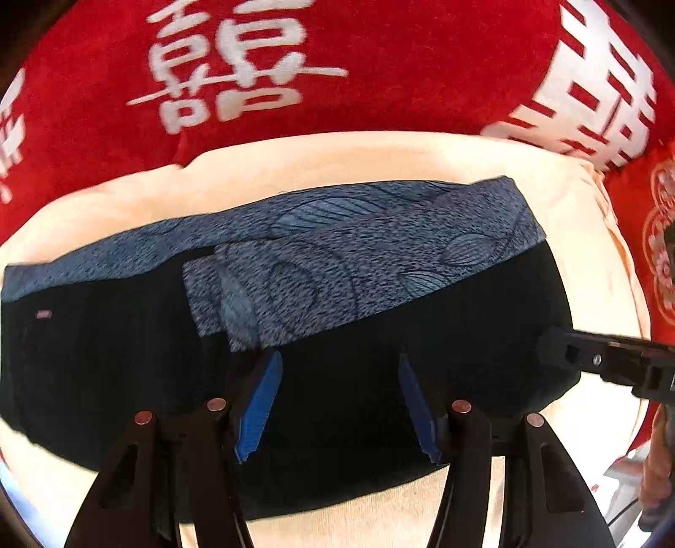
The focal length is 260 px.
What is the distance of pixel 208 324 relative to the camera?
139 millimetres

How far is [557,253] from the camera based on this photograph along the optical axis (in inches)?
7.46

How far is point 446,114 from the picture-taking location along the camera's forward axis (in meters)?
0.185

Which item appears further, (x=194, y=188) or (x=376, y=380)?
(x=194, y=188)

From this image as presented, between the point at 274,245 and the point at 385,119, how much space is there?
5.71 inches

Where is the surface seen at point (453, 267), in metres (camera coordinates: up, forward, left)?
(0.011, 0.146, -0.068)

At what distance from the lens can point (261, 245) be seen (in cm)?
14.6

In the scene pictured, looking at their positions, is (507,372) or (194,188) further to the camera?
(194,188)

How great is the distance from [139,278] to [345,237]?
151 mm

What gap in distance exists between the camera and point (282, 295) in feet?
0.454

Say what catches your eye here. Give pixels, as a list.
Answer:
- blue-grey leaf-print band [363, 270]

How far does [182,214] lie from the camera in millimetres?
174

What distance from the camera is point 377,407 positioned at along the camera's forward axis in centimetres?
12.6

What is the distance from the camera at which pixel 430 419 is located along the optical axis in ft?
0.240

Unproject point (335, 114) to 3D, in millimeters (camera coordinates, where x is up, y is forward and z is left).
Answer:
(136, 173, 4)

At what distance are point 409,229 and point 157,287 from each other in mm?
171

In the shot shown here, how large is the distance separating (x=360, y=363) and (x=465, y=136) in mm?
230
